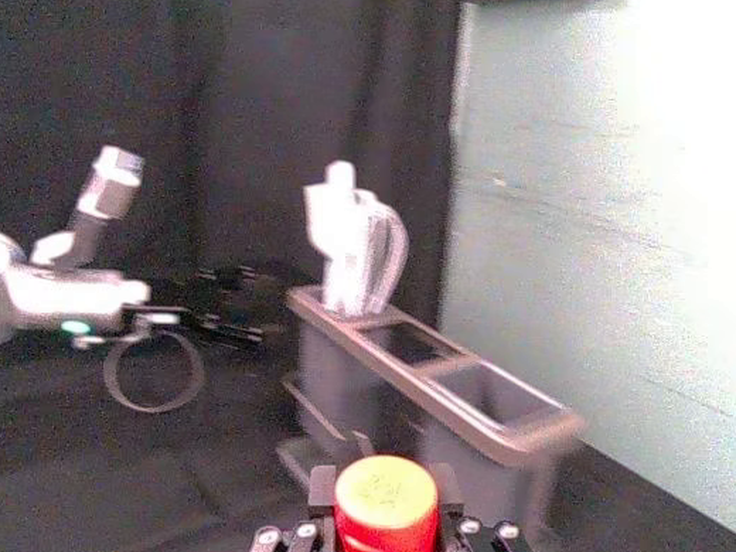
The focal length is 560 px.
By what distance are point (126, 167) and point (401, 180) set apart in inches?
27.53

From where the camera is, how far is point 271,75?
921mm

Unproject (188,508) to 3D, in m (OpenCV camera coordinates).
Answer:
(-0.141, 0.183, 0.429)

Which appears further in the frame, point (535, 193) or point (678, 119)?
point (535, 193)

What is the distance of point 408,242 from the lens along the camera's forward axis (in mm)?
1116

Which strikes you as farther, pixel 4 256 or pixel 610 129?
pixel 610 129

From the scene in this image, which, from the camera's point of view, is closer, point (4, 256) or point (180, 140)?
point (4, 256)

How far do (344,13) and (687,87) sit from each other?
53.1 centimetres

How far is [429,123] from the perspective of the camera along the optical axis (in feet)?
3.391

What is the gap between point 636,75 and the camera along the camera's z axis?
2.565 ft

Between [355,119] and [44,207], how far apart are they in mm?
534

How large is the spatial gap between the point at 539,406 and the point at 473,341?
2.687 ft

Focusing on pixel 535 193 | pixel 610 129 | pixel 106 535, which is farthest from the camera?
pixel 535 193

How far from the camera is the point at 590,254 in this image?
0.881 meters

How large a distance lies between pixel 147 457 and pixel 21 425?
132 mm

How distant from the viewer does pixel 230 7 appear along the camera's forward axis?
2.803 ft

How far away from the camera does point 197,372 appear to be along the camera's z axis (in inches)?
24.33

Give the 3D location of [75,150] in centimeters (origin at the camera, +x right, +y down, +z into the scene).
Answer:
(-43.4, -18.6, 80.8)

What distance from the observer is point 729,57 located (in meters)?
0.691

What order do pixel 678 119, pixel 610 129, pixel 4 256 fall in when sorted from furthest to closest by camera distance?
pixel 610 129, pixel 678 119, pixel 4 256

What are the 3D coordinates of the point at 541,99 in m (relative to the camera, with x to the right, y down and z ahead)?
(0.278, -0.284, 0.908)

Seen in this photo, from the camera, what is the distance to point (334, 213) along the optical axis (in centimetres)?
41.6

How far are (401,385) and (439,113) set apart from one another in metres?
0.794
